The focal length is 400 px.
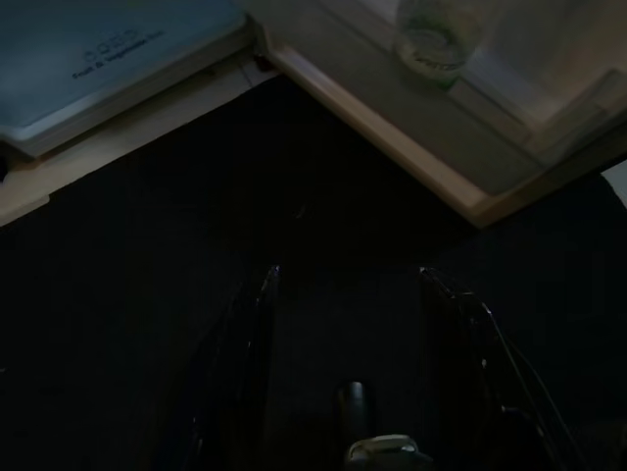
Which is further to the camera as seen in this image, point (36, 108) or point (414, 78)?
point (36, 108)

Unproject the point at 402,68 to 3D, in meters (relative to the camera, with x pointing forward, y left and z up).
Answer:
(0.310, -0.067, 0.129)

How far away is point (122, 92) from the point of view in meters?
0.48

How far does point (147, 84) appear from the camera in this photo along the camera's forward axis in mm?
496

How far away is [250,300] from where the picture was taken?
0.272 ft

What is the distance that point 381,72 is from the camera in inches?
12.91

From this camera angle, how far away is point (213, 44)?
1.644 ft

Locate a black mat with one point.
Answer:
(148,294)

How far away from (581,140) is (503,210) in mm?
165

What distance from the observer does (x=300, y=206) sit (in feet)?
1.66

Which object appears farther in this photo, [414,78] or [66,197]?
[66,197]

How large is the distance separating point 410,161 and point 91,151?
405 millimetres

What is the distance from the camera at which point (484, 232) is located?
0.49 metres

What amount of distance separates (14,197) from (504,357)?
0.61 m

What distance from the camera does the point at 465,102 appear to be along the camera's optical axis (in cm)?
29.9

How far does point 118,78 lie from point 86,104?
0.159 ft

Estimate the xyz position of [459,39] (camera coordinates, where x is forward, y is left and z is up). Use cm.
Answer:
(27.0, -9.8, 13.2)

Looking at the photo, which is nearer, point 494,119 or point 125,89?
point 494,119
